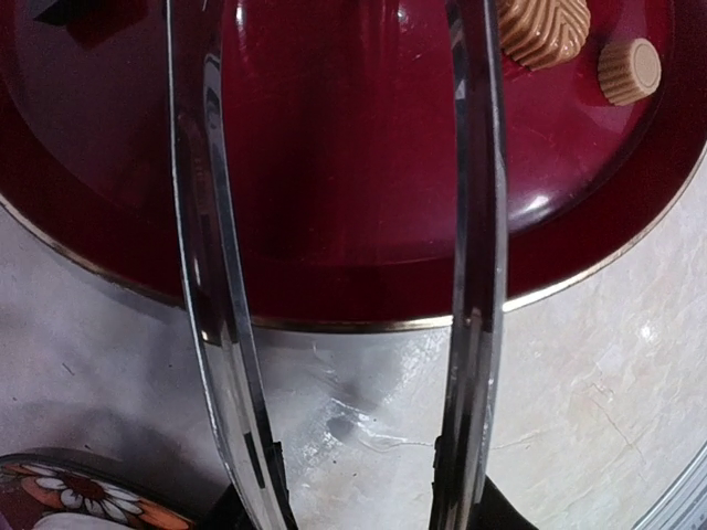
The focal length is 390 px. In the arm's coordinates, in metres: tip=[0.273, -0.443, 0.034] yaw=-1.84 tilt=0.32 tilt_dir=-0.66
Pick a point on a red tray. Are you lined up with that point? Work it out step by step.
Red tray: at (337, 87)
Spot straight below the gripper: (348, 413)
Offset right in the image ≈ -0.001 m
Offset up in the image ≈ 0.097 m
Image right, in the arm's axes = (cos(yaw), sin(yaw)) = (cos(-1.84), sin(-1.84)) = (-0.266, -0.964)
Image up, in the arm's axes = (-sin(yaw), cos(yaw)) = (0.964, -0.266)
Move = offset right × image right + offset up × image up = -0.001 × (-0.266, -0.964) + 0.097 × (0.964, -0.266) = (0.094, -0.025) m
Target = tip + move = (0.273, -0.443) + (0.094, -0.025) = (0.367, -0.468) m
Distance to move = √(0.094² + (-0.025)²) = 0.097 m
Lined up (within 0.02 m)? 0.097 ≥ 0.02, so no
